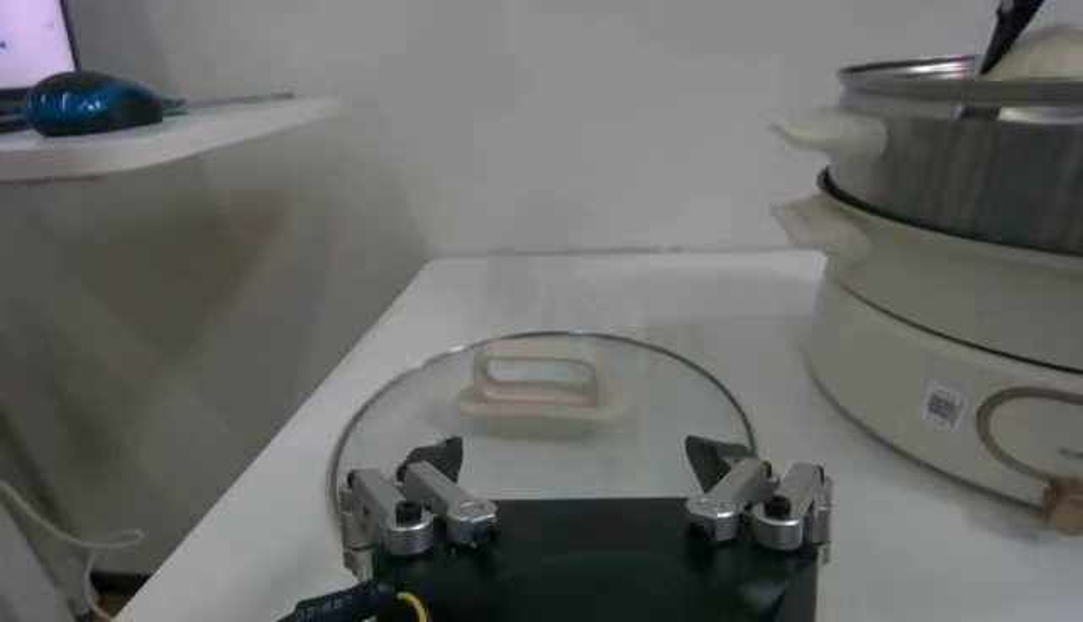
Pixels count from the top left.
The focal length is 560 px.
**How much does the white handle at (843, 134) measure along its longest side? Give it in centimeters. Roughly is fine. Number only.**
7

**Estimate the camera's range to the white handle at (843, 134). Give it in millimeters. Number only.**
311

